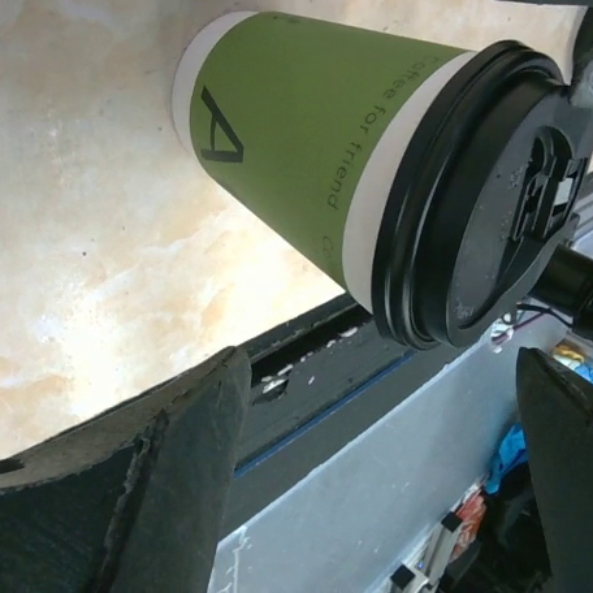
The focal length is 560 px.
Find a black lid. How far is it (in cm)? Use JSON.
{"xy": [494, 160], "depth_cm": 12.5}
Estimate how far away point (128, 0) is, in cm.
16.6
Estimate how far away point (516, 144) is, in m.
0.130
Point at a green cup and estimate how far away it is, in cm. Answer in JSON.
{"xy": [360, 130], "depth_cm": 13.5}
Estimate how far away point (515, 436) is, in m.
0.893
